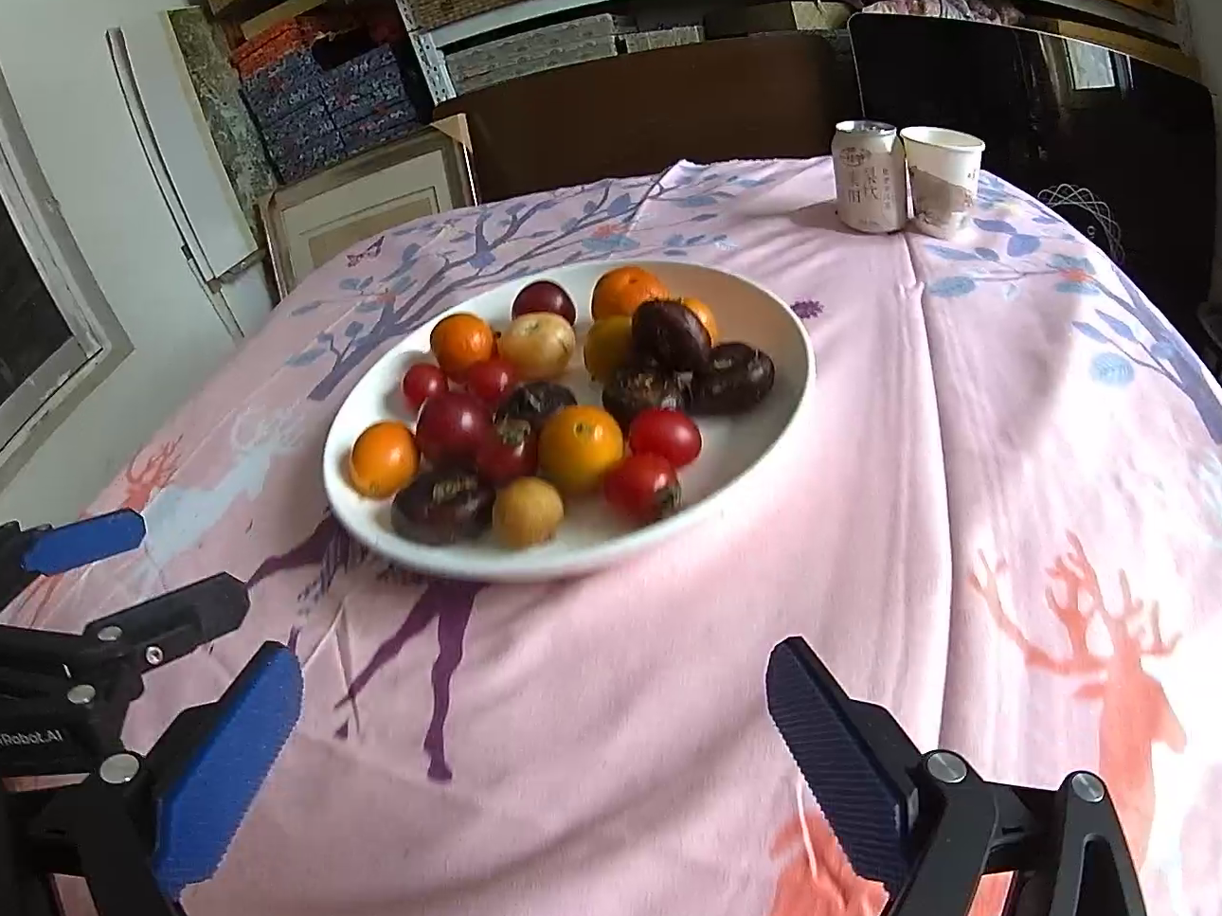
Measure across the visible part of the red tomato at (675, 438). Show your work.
True span ≈ 3.2 cm
Endpoints: (631, 423), (701, 447)
Span in the image = √((701 - 631)² + (447 - 423)²) = 74 px
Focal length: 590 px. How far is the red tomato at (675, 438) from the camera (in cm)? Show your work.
Distance from the camera = focal length · true span / span in the image = 590 · 3.2 / 74 = 25.5 cm
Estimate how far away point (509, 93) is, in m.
1.099
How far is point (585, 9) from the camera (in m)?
0.990
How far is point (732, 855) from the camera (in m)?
0.138
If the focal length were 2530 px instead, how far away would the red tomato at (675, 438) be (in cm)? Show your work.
Distance from the camera = focal length · true span / span in the image = 2530 · 3.2 / 74 = 109.4 cm
